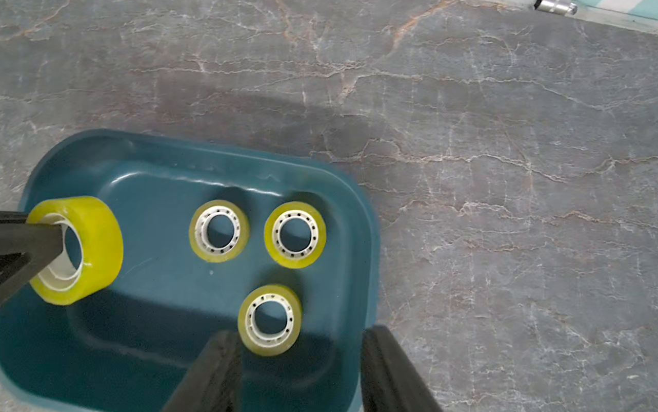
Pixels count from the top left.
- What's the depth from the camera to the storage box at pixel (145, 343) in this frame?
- 10.6 inches
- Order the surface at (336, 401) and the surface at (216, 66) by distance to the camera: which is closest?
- The surface at (336, 401)
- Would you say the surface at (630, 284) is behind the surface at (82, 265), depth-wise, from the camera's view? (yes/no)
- Yes
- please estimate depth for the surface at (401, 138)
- 11.8 inches
